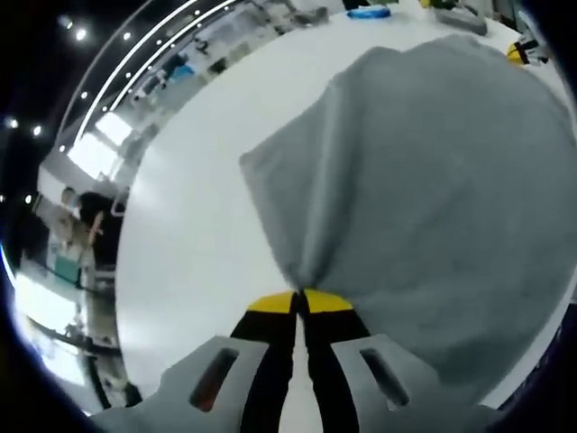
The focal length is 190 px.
1. the depth at the point at (x=430, y=327)? [meters]
0.084
2. I'd like the distance from the camera to the point at (x=334, y=225). [meters]
0.143
3. How far back from the lens is the point at (x=252, y=233)? [meters]
0.175
4. Of the two, the point at (x=210, y=63) and the point at (x=235, y=233), which one is farther back?
point at (x=210, y=63)
5. From where this photo was taken, how far away is the point at (x=264, y=98)? [meters]
0.303
6. Distance of the point at (x=324, y=226) from the lens? [meters]
0.145
7. If you stretched a string from the point at (x=264, y=98) straight to the point at (x=334, y=225), how long would it be? [meters]
0.281
